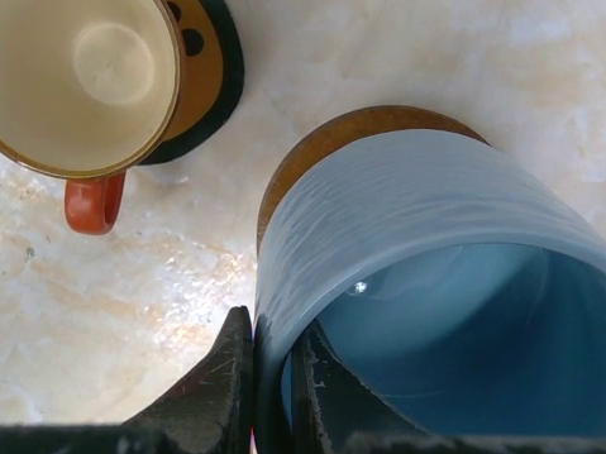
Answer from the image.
Need the closer of the point at (51, 329) and the point at (100, 77) to the camera. Answer in a sentence.
Answer: That would be the point at (100, 77).
Need the closer of the point at (66, 123) and the point at (524, 128) to the camera. Answer in a sentence.
Answer: That would be the point at (66, 123).
Need the closer of the light-blue cup at (466, 306) and the point at (340, 372) to the camera. Answer in a sentence.
Answer: That would be the point at (340, 372).
